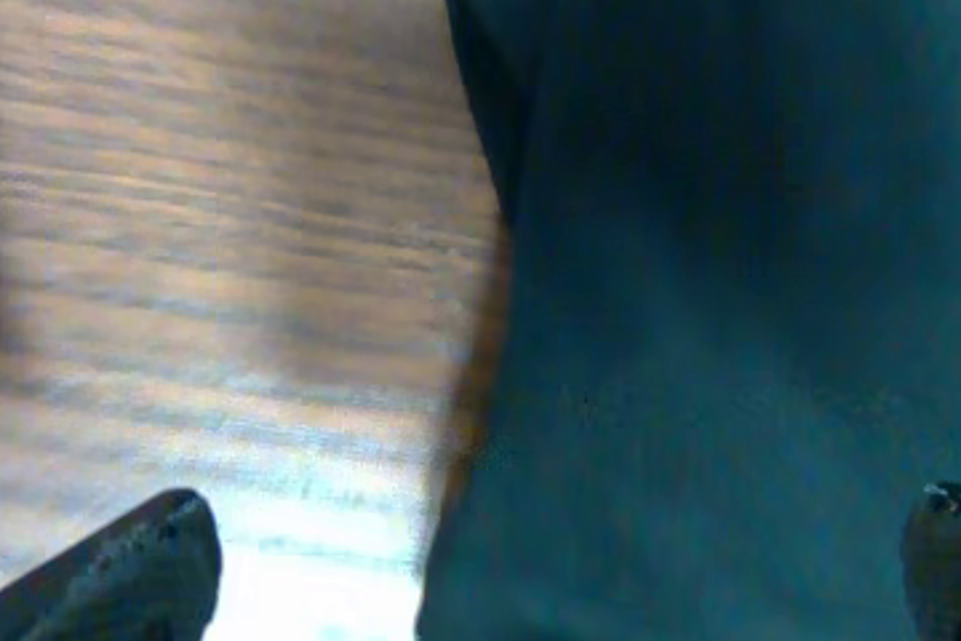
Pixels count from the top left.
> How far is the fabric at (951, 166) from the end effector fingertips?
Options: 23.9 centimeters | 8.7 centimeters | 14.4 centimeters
14.4 centimeters
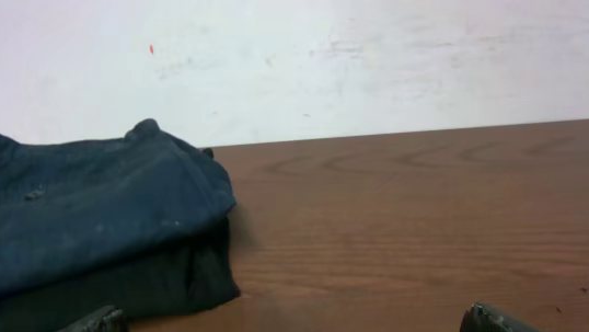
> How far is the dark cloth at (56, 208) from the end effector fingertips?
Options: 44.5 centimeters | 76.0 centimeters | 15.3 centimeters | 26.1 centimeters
26.1 centimeters
